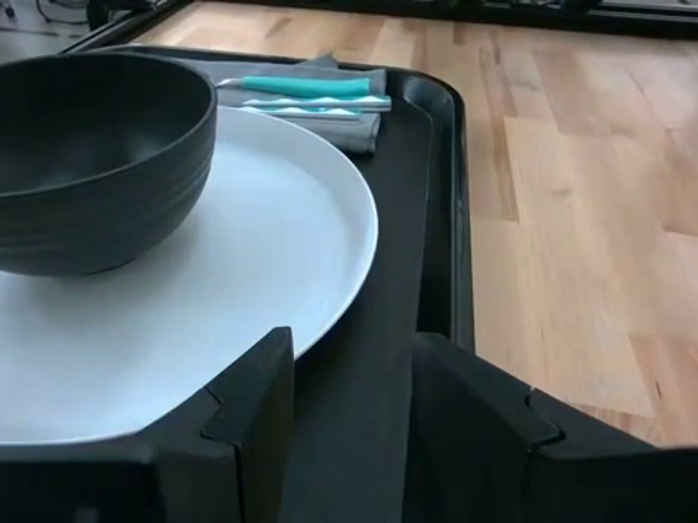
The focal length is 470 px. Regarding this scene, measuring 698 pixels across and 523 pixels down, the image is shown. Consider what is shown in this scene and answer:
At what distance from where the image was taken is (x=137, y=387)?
170mm

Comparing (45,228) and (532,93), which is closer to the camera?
(45,228)

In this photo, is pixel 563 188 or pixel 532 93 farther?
pixel 532 93

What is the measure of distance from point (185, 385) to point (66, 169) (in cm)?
14.8

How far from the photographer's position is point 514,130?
0.992ft

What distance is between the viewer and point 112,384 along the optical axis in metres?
0.170

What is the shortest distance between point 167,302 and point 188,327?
16 millimetres

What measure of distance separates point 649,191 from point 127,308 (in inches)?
10.69

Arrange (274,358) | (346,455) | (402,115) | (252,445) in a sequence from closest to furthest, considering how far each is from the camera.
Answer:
(252,445), (274,358), (346,455), (402,115)

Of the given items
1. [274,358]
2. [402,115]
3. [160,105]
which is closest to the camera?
[274,358]

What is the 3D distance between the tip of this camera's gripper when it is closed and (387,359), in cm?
7.7

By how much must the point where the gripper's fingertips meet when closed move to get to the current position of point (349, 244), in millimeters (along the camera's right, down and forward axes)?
(-1, -28, 107)

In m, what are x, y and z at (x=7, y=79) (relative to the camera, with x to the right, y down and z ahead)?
(-0.172, -0.092, 0.223)

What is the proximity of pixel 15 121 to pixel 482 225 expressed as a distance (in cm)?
24.2

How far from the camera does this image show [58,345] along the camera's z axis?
0.179 m

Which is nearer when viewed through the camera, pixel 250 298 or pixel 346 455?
pixel 346 455

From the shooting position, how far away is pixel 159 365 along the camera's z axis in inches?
6.95

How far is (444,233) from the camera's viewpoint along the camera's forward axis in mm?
232

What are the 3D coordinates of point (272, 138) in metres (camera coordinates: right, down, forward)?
(-0.045, -0.071, 0.272)

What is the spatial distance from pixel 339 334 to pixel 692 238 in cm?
18.3

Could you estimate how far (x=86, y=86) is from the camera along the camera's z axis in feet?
0.786

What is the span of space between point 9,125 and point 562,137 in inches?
12.22

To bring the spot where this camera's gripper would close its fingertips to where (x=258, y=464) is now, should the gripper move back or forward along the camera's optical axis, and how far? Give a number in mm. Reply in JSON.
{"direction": "back", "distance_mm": 43}

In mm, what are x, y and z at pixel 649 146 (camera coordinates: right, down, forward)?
(179, -69, 295)

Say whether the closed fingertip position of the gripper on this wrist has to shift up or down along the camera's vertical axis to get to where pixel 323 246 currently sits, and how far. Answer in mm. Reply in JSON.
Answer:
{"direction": "up", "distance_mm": 27}

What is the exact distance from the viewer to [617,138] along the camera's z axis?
0.299 meters

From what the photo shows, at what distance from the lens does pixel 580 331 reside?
20.0 centimetres
